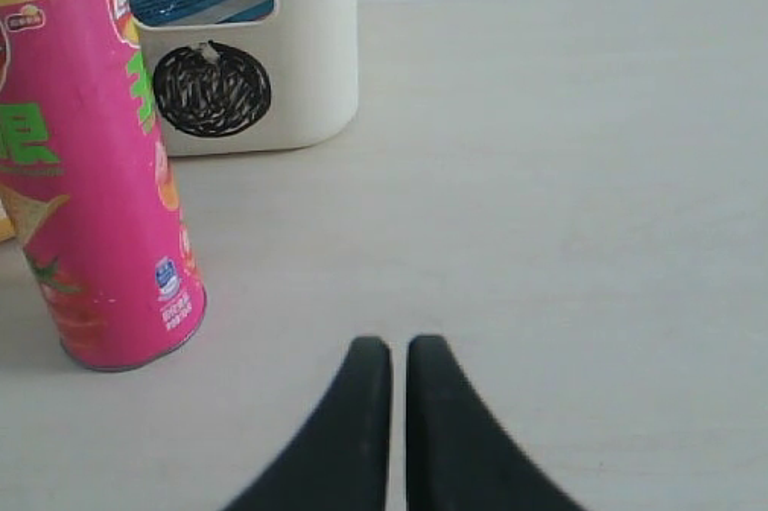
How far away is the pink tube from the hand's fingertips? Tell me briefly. Around 19.1 centimeters to the pink tube.
